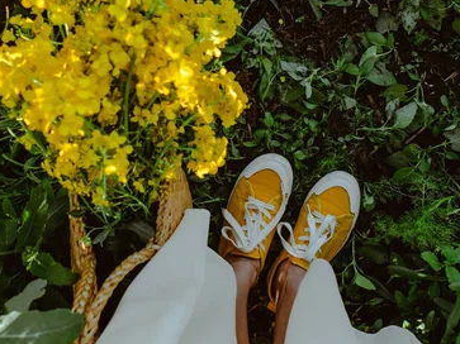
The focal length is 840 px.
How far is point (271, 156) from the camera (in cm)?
135.3
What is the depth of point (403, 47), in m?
1.369
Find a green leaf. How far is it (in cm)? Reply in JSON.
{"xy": [23, 335], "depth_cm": 90.0}
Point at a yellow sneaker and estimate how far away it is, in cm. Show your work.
Pixel: (319, 224)
Endpoints: (269, 307), (354, 177)
Size in the image = √((354 − 269)² + (307 − 177)²) = 155 px
Real size ≈ 24.6 cm
Depth = focal length × real size ÷ size in the image = 840 × 24.6 ÷ 155 = 133.3 cm
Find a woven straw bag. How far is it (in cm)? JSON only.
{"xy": [89, 278], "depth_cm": 105.7}
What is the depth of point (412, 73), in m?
1.359
